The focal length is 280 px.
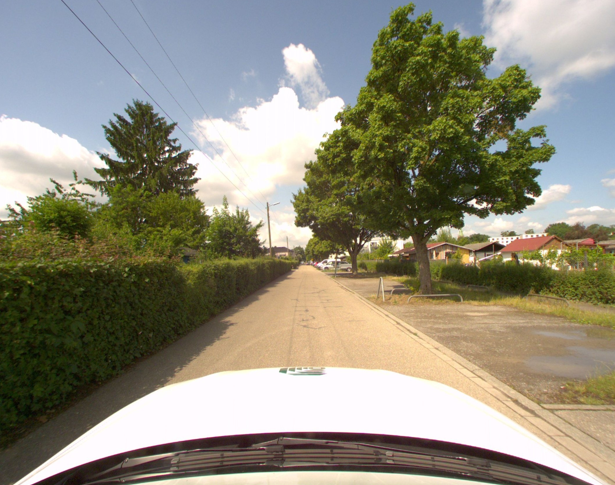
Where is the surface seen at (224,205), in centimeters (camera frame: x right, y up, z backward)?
(-677, 292, -2295)

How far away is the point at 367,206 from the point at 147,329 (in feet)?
28.9

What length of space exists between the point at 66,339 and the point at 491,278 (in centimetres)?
1604

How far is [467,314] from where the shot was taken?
302 inches

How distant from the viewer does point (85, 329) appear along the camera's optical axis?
3256 mm

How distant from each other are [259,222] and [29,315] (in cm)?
1968

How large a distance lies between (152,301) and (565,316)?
933 cm

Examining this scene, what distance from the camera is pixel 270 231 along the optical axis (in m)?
29.2

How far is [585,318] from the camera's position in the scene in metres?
6.64

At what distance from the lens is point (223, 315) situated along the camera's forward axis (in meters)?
8.00

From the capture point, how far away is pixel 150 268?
486 centimetres

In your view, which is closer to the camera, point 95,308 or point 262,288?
point 95,308

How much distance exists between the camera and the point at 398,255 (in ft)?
106

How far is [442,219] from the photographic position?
28.9 feet

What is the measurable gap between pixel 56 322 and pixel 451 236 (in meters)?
67.6

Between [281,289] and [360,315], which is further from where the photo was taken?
[281,289]

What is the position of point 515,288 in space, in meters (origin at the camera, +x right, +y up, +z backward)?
(9.15, -2.02, -12.68)

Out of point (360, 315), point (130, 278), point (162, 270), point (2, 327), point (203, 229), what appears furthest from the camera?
point (203, 229)

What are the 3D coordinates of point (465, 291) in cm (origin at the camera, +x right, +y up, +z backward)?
(671, -208, -1219)

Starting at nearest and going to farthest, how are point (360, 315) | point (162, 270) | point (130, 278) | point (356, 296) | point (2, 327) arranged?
point (2, 327) → point (130, 278) → point (162, 270) → point (360, 315) → point (356, 296)

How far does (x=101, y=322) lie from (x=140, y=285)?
41.2 inches

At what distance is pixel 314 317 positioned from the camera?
7565 mm

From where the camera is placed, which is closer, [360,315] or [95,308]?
[95,308]
